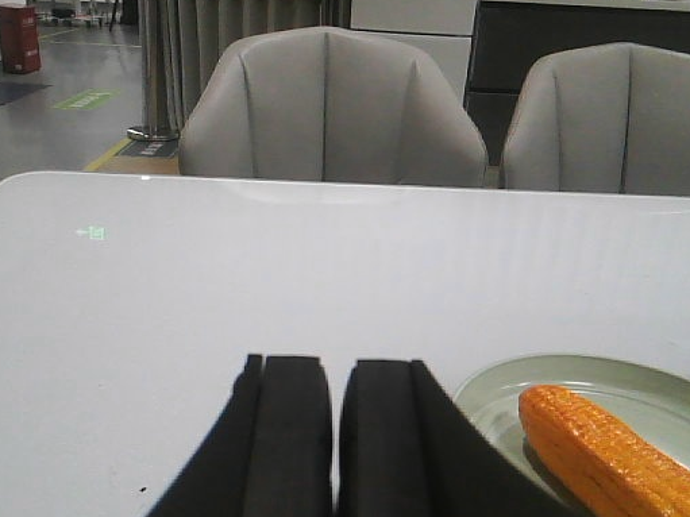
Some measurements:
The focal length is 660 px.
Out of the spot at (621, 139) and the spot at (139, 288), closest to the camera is the spot at (139, 288).
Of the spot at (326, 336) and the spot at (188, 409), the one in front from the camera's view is the spot at (188, 409).
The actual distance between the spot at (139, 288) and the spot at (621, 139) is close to 92.5 cm.
